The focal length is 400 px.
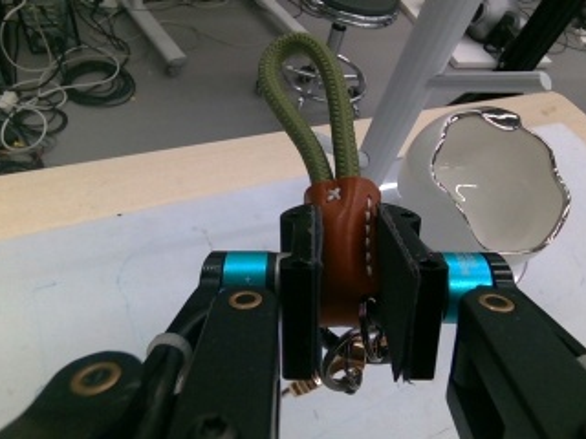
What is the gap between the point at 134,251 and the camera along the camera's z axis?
30.5cm

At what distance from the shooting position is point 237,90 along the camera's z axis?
148.5 centimetres

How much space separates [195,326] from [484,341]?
0.160 feet

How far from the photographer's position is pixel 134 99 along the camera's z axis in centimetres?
134.9

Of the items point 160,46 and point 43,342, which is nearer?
point 43,342

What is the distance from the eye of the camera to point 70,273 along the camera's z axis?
0.285m

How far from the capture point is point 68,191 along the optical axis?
0.346 meters

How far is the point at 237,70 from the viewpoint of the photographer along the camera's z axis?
1558 millimetres

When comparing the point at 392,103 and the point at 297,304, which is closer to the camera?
the point at 297,304

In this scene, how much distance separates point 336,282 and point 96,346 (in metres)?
0.228

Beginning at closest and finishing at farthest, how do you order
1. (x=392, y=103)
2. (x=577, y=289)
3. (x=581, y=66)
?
(x=392, y=103)
(x=577, y=289)
(x=581, y=66)

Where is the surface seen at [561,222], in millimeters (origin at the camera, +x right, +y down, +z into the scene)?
(213, 2, 305)

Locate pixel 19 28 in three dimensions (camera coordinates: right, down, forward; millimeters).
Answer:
(-876, -613, 1298)

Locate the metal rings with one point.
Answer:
[345,357]

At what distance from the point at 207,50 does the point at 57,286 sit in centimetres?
151.4

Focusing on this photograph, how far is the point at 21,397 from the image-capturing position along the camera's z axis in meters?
0.236

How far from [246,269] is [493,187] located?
1.106 feet

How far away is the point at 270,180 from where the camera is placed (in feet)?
1.305
